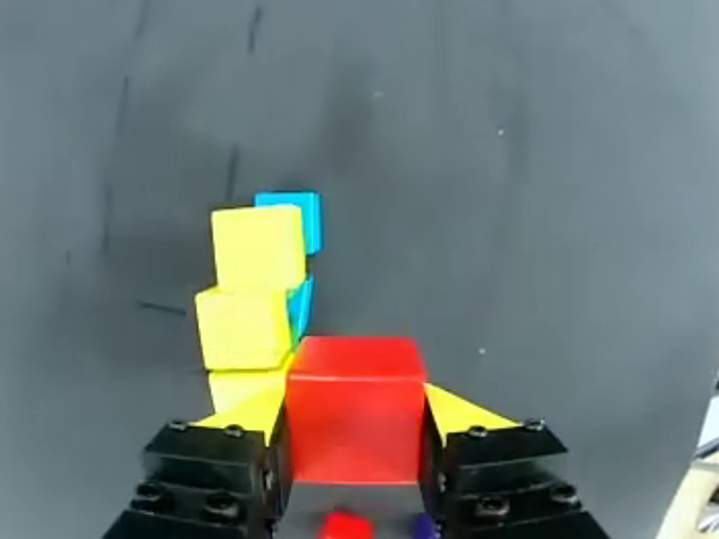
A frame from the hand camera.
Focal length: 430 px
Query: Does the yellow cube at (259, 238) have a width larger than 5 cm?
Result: No
